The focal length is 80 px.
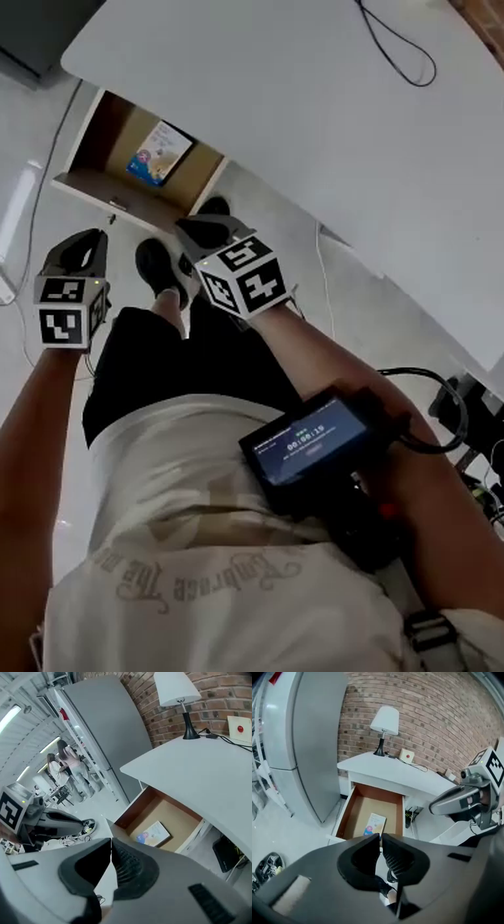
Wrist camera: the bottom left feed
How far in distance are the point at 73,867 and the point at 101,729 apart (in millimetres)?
766

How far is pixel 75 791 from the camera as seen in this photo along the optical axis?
82.74 inches

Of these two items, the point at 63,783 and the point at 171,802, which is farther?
the point at 63,783

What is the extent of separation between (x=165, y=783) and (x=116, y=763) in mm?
607

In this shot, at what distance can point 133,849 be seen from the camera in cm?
6.9

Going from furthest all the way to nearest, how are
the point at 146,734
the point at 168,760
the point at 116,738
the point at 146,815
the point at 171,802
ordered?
the point at 146,734, the point at 116,738, the point at 146,815, the point at 171,802, the point at 168,760

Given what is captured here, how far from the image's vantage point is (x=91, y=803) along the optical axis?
196.4cm

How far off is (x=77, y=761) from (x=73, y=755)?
0.570 ft

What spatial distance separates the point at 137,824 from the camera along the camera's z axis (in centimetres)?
45.0

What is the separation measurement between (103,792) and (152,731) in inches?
66.65

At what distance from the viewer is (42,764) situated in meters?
2.880

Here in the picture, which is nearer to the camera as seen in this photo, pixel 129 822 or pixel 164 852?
pixel 164 852

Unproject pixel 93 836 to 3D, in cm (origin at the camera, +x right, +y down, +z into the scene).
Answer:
(-51.0, 63.6, 118.4)

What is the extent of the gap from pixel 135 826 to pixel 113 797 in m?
1.341

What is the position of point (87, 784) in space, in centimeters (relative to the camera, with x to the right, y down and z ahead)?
(-105.0, -37.6, 209.2)

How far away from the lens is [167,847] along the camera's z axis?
296mm

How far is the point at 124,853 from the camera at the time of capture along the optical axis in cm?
6.8

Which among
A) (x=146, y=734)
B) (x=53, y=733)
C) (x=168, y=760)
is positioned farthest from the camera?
(x=53, y=733)

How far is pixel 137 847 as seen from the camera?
0.072m

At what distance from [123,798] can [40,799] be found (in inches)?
30.48

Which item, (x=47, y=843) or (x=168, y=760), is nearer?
(x=168, y=760)

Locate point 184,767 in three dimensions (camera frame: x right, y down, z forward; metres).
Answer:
(0.153, -0.077, 0.186)

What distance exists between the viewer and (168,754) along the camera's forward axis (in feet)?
0.911
